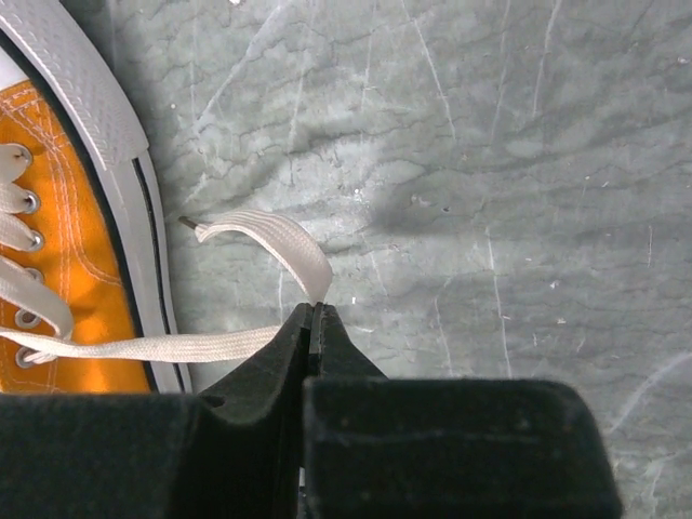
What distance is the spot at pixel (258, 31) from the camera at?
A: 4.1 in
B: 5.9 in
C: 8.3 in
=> B
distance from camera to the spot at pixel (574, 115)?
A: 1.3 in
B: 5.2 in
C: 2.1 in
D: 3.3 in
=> B
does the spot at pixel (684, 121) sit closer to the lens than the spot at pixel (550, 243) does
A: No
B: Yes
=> B
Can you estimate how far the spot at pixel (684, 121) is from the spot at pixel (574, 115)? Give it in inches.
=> 1.0 in
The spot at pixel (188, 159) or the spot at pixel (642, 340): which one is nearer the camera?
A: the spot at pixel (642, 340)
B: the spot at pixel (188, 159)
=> A
